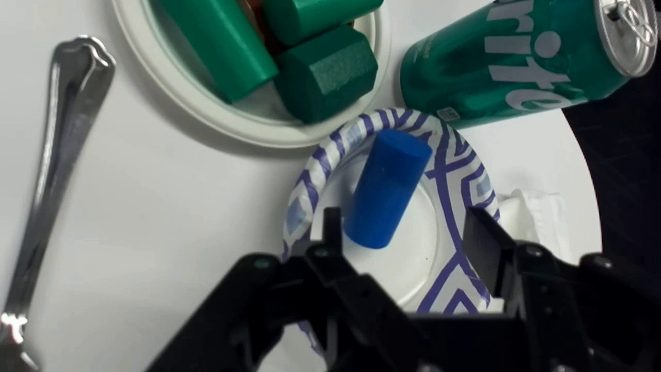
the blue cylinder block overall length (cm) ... 6.5
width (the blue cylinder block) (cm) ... 2.9
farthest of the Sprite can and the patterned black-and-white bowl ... patterned black-and-white bowl
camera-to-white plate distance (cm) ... 18.3
